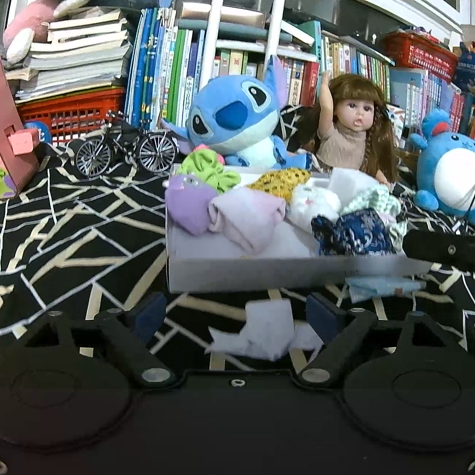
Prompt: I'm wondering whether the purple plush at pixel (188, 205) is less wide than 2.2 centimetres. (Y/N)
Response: N

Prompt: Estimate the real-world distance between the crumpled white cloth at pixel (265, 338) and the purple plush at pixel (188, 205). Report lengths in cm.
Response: 14.1

